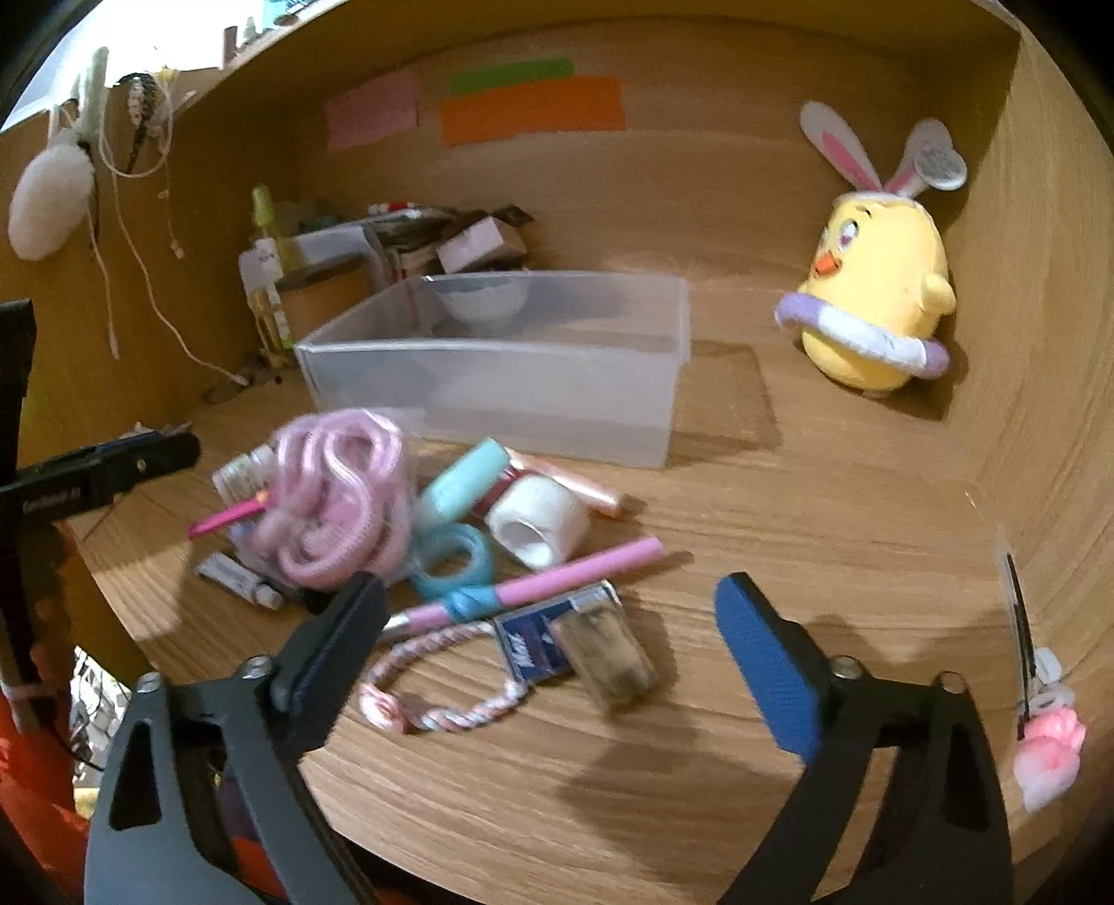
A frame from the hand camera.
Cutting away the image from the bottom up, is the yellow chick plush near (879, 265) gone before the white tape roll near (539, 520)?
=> no
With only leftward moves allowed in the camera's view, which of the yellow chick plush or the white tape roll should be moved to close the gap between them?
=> the yellow chick plush
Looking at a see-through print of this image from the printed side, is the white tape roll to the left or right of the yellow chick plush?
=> left
